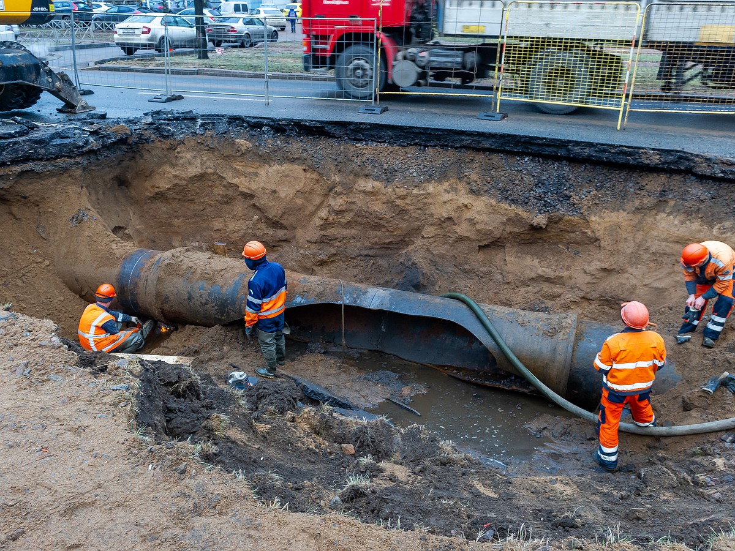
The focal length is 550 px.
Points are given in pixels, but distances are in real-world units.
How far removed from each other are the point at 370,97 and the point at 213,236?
371cm

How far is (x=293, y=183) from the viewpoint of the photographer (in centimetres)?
780

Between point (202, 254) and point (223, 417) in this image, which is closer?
point (223, 417)

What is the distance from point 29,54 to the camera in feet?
26.4

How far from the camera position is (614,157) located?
21.5 ft

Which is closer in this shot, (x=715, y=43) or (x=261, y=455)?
(x=261, y=455)

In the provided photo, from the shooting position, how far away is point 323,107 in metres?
9.09

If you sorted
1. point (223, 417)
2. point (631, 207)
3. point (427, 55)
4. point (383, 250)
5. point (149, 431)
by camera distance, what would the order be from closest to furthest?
1. point (149, 431)
2. point (223, 417)
3. point (631, 207)
4. point (383, 250)
5. point (427, 55)

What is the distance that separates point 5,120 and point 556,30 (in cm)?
801

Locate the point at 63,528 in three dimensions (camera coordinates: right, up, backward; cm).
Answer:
(-145, -120, -260)

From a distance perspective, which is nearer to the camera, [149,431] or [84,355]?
[149,431]

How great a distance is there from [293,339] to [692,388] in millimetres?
4224

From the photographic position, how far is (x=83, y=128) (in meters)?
7.25

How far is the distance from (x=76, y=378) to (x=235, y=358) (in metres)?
2.59

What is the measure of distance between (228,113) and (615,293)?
601cm

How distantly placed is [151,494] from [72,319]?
492cm

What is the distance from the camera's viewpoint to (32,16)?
329 inches

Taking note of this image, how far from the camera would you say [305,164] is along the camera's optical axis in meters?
7.73

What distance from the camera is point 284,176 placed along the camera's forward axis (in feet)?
25.6

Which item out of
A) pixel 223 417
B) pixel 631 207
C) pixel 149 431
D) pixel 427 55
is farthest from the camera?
pixel 427 55

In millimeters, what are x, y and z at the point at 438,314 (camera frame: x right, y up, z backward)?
(730, -401, -5637)

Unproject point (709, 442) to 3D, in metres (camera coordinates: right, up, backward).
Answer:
(2.79, -1.37, -4.46)

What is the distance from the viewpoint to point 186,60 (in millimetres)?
14984
